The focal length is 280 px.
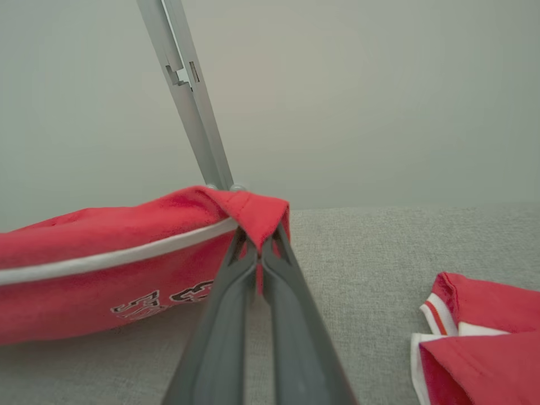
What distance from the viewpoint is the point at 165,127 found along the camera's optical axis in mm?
589

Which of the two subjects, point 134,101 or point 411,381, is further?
point 134,101

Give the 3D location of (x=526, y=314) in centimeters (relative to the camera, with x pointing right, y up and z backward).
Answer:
(14.9, -6.5, -16.5)

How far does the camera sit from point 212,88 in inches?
20.13

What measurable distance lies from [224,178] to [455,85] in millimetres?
454

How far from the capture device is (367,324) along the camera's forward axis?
0.638 ft

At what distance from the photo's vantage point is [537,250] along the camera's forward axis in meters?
0.233

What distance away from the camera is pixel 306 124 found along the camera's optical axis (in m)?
0.524

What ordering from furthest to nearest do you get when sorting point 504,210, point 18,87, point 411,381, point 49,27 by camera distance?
point 18,87 → point 49,27 → point 504,210 → point 411,381

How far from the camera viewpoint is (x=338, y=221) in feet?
0.977

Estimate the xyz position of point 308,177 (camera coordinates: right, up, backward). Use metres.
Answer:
(0.081, 0.052, -0.594)

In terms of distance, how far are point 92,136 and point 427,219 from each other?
69.8 centimetres

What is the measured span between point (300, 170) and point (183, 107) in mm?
273

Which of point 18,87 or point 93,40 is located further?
point 18,87

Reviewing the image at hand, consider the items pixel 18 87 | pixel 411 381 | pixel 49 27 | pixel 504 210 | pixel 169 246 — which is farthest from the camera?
pixel 18 87

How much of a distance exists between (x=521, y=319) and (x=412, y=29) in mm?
409

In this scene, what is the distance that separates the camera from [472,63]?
42.5 cm

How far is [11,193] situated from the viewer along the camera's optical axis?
2.674 feet

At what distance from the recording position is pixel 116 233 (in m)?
0.132

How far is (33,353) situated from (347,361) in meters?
0.245

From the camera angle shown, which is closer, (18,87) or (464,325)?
(464,325)

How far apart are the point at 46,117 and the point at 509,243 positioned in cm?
86.0

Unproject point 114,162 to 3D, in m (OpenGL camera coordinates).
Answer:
(-0.389, 0.101, -0.669)
